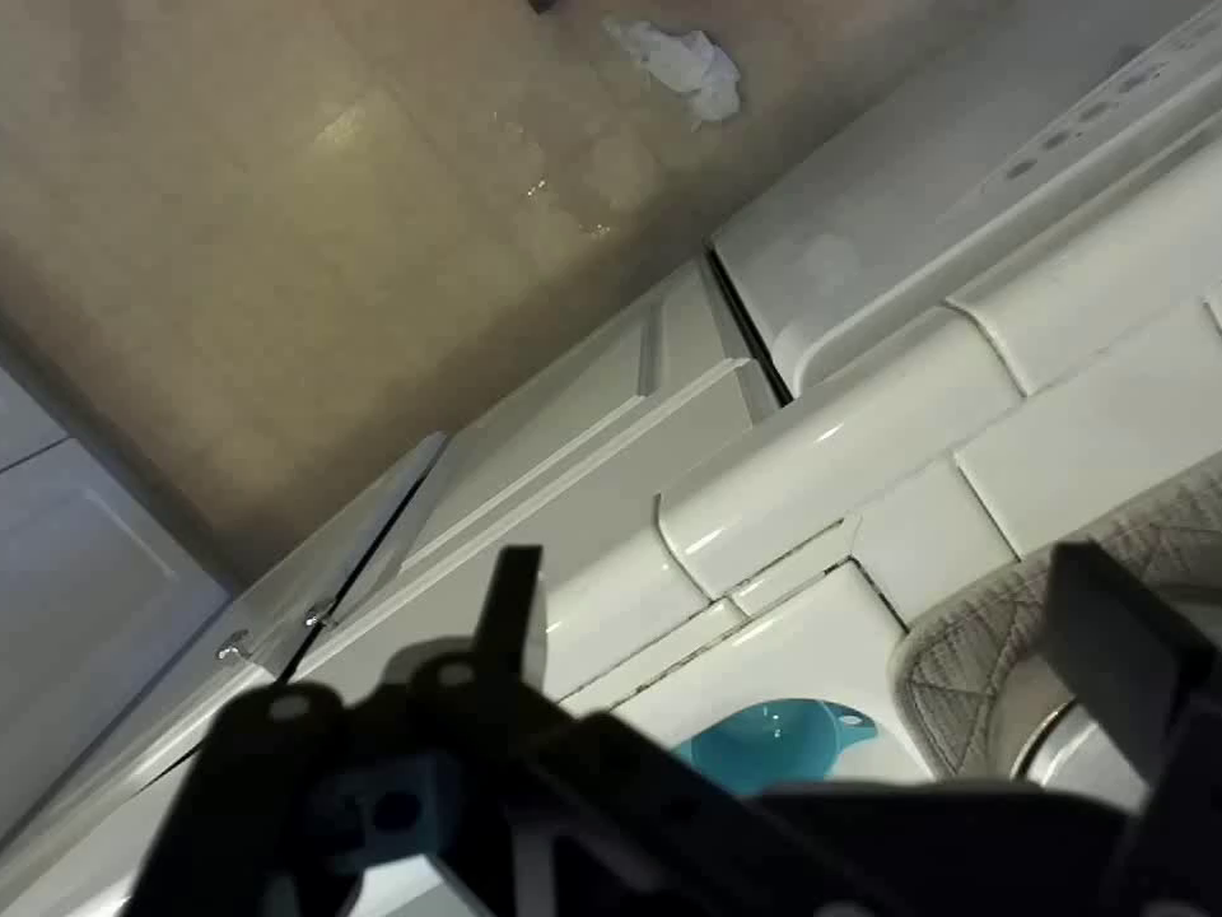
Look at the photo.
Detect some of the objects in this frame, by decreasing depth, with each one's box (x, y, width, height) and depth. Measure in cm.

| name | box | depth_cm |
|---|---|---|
| white cloth | [603, 18, 137, 107] | 117.4 |
| teal plastic bowl | [675, 699, 203, 97] | 64.5 |
| white cabinet | [303, 261, 472, 437] | 61.3 |

